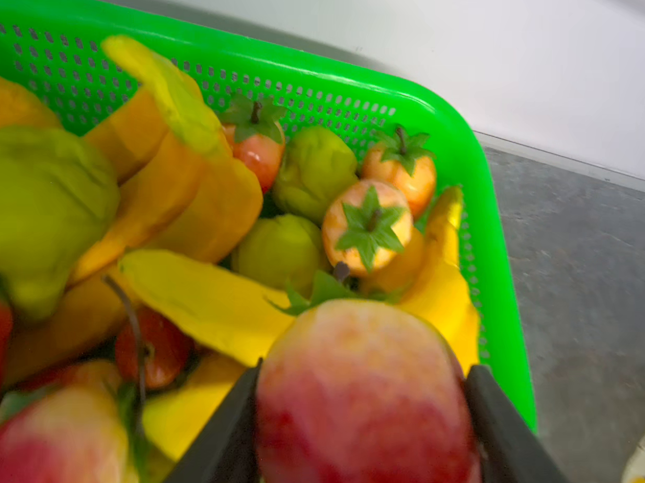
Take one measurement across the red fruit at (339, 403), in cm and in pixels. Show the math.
Actual span ~ 4.6 cm
Endpoints: (256, 403), (465, 403)
Apparent span = 465 - 256 = 209 px
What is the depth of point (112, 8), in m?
0.207
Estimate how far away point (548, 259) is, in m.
0.383
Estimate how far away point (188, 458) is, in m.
0.064
